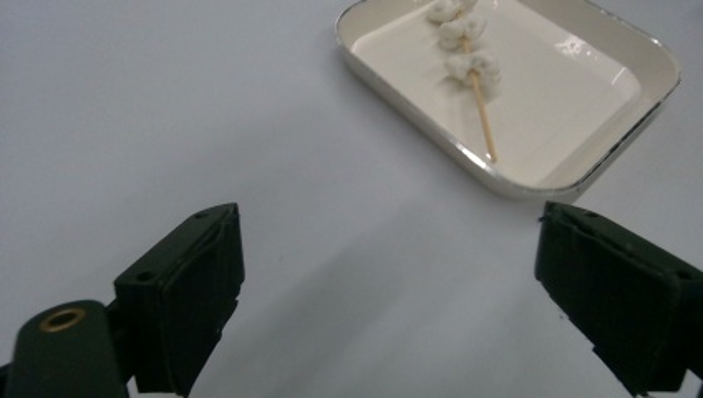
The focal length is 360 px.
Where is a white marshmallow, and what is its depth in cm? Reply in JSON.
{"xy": [476, 62], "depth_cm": 20.7}
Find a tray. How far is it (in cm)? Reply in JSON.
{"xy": [592, 75], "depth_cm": 20.9}
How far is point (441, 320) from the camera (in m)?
0.135
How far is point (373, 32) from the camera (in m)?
0.214
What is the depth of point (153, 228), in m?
0.147
